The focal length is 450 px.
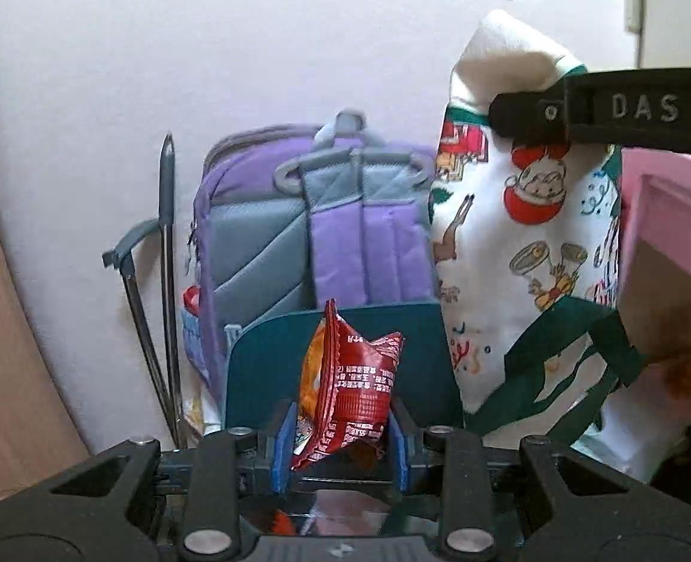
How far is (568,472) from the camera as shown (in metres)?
0.081

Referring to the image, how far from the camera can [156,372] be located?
599 millimetres

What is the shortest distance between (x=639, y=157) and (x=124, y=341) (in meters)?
0.861

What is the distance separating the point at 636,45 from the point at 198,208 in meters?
0.692

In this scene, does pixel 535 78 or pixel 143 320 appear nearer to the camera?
pixel 535 78

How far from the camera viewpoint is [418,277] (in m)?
0.440

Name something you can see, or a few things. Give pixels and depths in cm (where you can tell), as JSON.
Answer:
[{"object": "dark teal panel", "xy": [260, 371], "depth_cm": 37.0}, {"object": "pink desk", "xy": [690, 216], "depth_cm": 49.7}, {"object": "metal trolley handle", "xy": [165, 262], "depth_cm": 55.8}, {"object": "crumpled red snack wrapper", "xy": [354, 382], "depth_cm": 13.5}, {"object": "white cloth bag", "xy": [535, 238]}]

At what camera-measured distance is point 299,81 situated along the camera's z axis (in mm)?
520

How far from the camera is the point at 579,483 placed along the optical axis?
0.078m

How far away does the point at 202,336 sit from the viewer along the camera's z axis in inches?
19.55

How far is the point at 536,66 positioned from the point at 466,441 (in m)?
0.127

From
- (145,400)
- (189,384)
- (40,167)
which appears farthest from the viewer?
(145,400)

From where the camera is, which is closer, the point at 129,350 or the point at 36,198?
the point at 36,198

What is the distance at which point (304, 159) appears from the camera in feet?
1.293

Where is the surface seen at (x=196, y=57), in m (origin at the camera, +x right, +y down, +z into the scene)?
(-0.183, -0.278, 0.482)

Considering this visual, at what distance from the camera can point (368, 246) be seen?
1.400 feet

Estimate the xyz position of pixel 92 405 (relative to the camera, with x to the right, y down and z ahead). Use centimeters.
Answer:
(-46.4, 22.4, 70.2)

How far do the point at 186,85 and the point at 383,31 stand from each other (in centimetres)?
25.6
